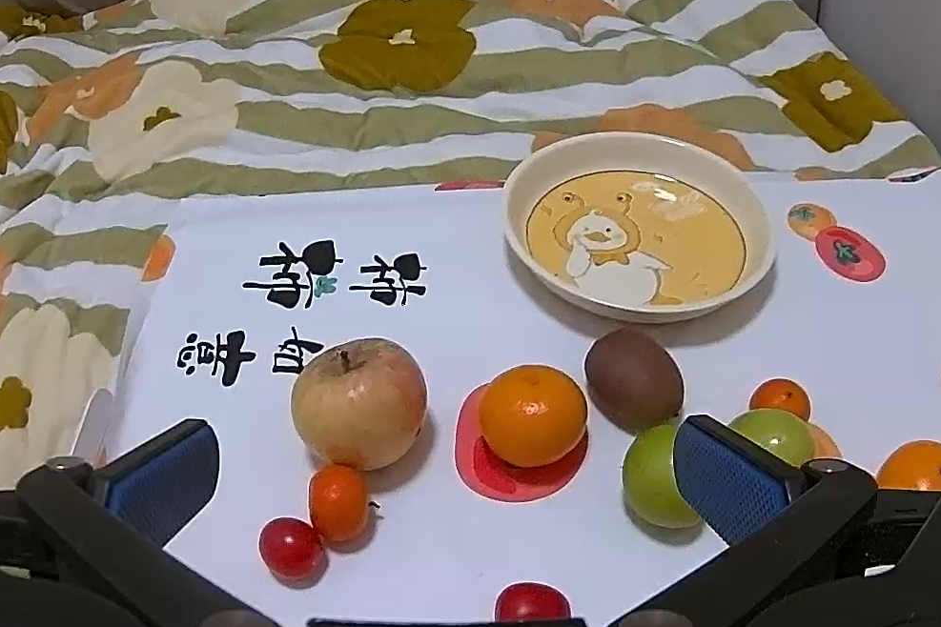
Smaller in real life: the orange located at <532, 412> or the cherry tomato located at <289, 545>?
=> the cherry tomato
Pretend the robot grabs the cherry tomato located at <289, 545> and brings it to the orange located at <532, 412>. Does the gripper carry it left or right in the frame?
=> right
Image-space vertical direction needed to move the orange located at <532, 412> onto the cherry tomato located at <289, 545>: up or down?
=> down
